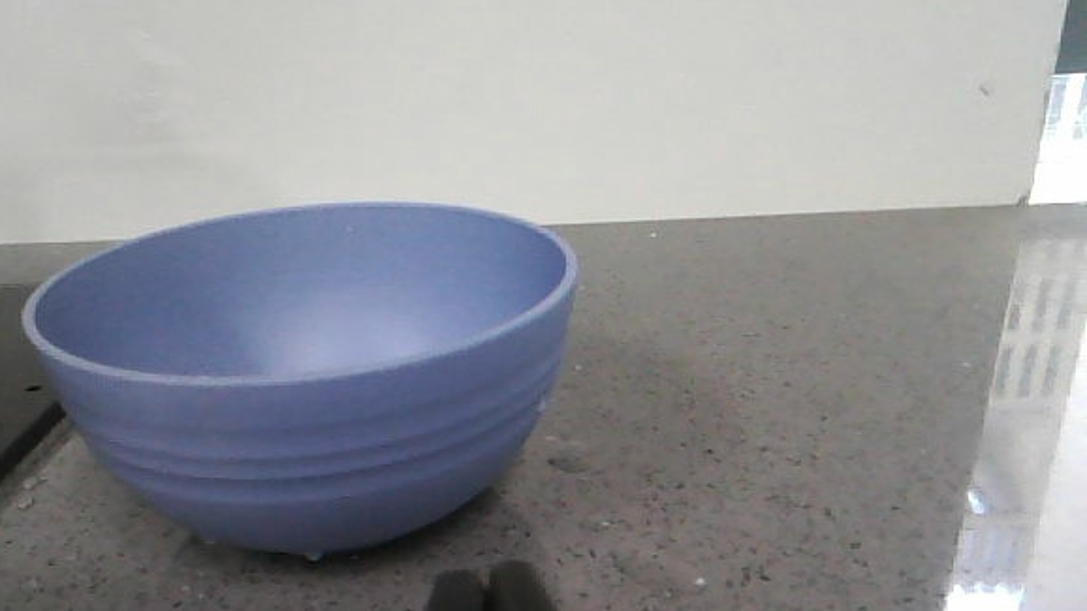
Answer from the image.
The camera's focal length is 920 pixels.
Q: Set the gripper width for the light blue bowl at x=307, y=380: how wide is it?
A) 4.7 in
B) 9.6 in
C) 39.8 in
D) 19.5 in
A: A)
